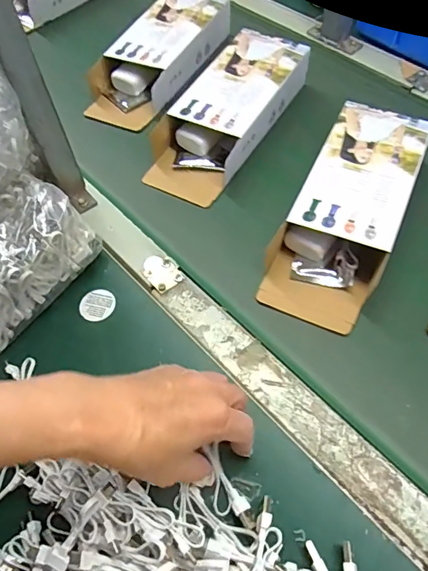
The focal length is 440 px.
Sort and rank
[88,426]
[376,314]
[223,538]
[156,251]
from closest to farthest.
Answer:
1. [88,426]
2. [223,538]
3. [376,314]
4. [156,251]

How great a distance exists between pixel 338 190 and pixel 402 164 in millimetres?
74

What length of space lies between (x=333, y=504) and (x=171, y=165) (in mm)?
398

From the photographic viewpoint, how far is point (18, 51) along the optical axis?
0.368m

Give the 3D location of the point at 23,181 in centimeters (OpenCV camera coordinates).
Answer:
(-17.4, -9.5, 40.4)

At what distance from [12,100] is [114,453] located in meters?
0.322

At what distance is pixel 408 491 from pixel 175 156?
0.427m

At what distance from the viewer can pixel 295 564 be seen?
0.300 metres

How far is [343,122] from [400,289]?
7.62 inches

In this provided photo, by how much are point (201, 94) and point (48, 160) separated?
0.197m

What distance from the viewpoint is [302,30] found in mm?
664

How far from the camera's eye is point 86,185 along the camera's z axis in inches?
20.12

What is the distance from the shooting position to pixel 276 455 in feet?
1.145

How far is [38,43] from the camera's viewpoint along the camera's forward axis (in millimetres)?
739

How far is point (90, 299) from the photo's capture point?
434 millimetres

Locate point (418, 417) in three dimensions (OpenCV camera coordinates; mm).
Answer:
(169, 109, 366)

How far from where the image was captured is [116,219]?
49.7 centimetres

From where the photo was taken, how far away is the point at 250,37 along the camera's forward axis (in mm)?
576

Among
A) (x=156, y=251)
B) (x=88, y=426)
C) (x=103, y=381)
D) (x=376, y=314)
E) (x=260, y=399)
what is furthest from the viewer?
(x=156, y=251)

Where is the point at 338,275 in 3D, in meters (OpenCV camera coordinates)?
(0.121, -0.010, 0.429)

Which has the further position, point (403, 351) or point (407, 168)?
point (407, 168)
